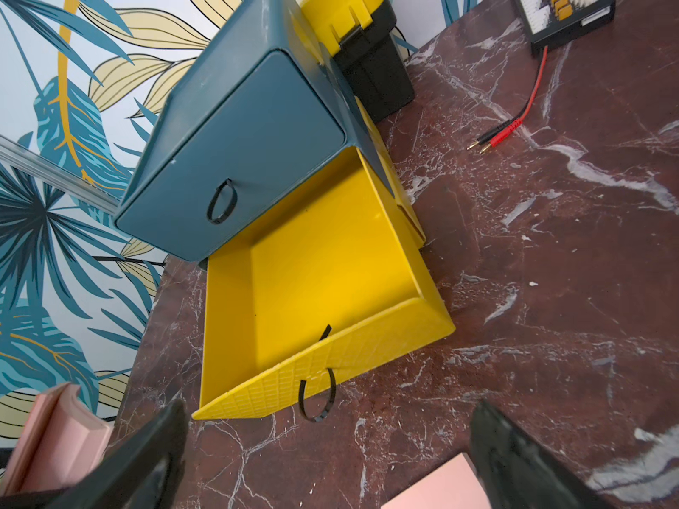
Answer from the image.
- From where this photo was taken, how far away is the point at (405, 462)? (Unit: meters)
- Estimated at 0.240 m.
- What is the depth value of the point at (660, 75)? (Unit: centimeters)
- The depth is 25.1 cm.
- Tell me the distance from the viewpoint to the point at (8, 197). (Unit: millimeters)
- Close to 580 mm.
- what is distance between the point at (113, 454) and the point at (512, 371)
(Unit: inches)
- My estimate is 9.7 in.
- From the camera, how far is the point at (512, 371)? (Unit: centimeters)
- Around 22.5 cm.
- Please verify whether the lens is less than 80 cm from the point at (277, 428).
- yep
